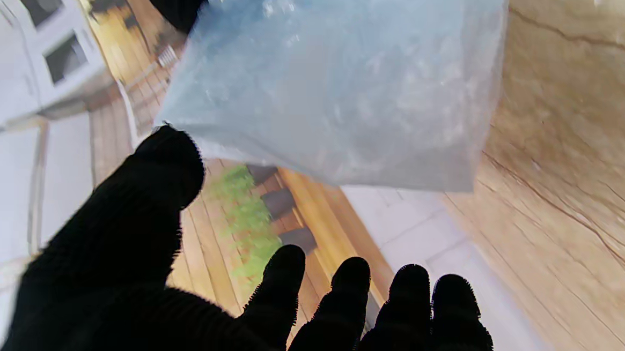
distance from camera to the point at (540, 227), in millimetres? 237 mm
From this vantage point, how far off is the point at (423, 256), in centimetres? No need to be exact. 43 cm
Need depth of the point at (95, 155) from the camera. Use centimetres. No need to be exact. 64 cm
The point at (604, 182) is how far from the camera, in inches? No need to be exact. 6 in
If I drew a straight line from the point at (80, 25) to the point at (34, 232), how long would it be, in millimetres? 582 mm
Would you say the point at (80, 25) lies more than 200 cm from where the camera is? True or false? False
